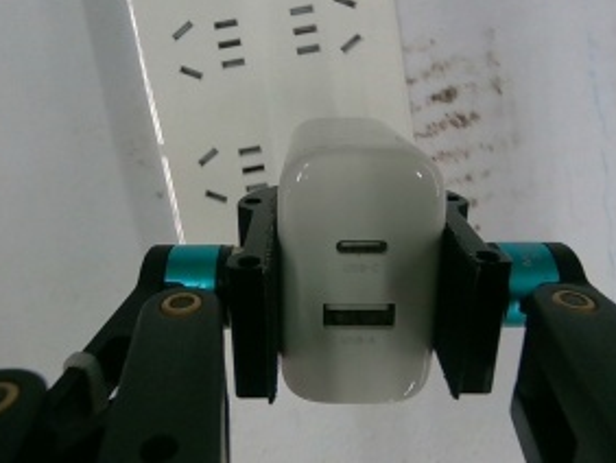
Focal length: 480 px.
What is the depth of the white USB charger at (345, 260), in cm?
9.0
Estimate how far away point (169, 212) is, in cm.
19.2
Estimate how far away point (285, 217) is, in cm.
8.7
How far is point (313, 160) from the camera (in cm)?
8.4
